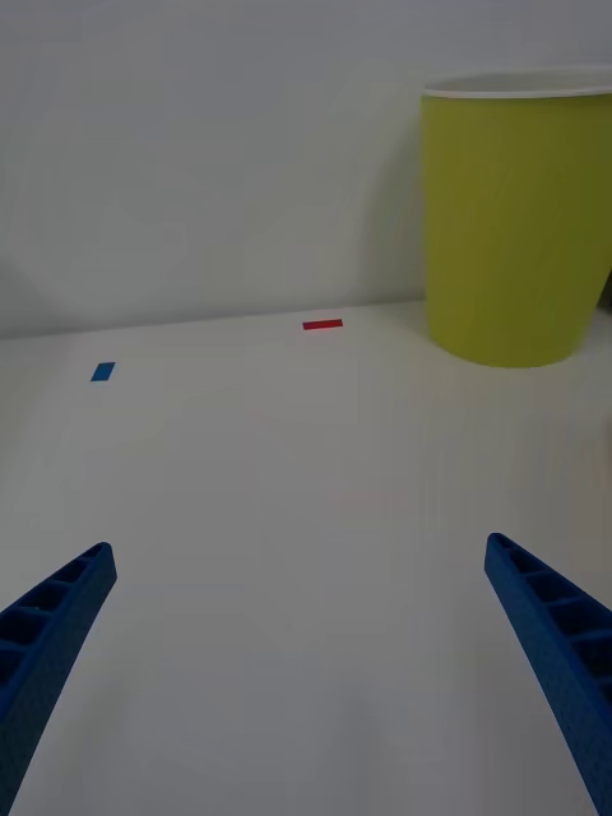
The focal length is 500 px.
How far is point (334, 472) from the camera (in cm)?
37.8
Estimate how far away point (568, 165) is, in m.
0.354
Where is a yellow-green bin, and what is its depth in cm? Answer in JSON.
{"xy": [518, 231], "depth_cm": 39.5}
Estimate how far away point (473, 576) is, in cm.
29.5
